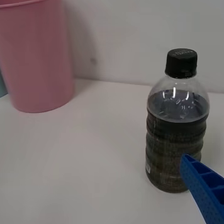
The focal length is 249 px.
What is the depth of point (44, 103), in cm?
51.4
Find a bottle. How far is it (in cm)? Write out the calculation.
Location: (177, 123)
Edge pixels: (147, 119), (206, 121)
Size in pixels = √((206 - 147)² + (121 - 119)²) = 59 px
Actual size ≈ 6.4 cm
Distance = focal length · actual size / size in pixels = 249 · 6.4 / 59 = 27.0 cm
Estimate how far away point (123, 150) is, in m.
0.40
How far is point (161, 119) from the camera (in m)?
0.27
